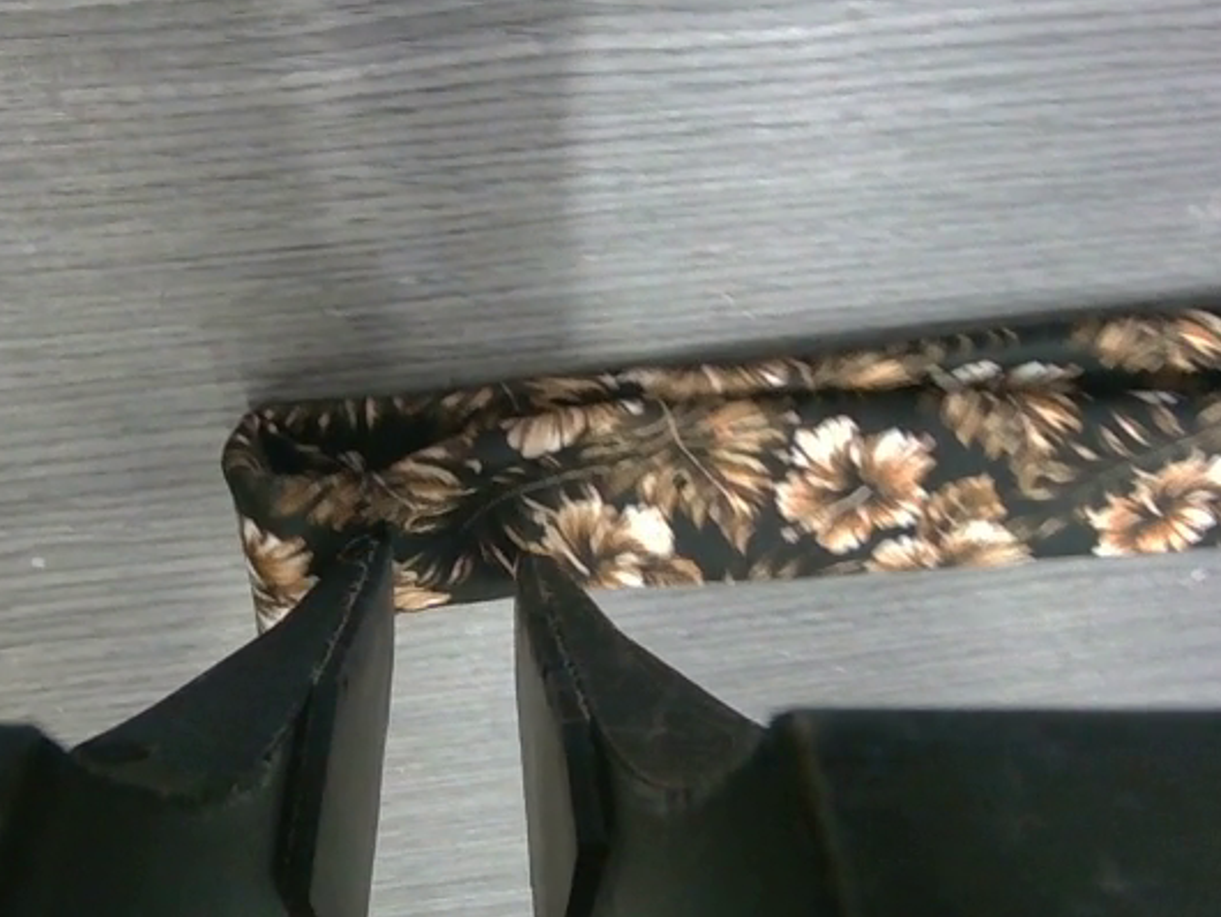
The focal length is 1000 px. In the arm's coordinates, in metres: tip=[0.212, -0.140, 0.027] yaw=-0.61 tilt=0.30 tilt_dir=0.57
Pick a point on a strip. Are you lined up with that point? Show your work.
Strip: at (1153, 432)
Where the gripper would land: (448, 565)
Offset right in the picture ≈ 0.109 m
Offset up in the picture ≈ 0.015 m
Picture right, in the arm's axes = (cos(yaw), sin(yaw)) = (cos(-0.61), sin(-0.61)) = (0.820, -0.573)
Picture up, in the arm's axes = (-sin(yaw), cos(yaw)) = (0.573, 0.820)
Move = offset right × picture right + offset up × picture up = 0.109 × (0.820, -0.573) + 0.015 × (0.573, 0.820) = (0.098, -0.050) m
New position = tip + move = (0.212, -0.140) + (0.098, -0.050) = (0.310, -0.190) m
Length of the move = √(0.098² + (-0.050)²) = 0.110 m
Lined up (within 0.02 m)? 0.110 ≥ 0.02, so no
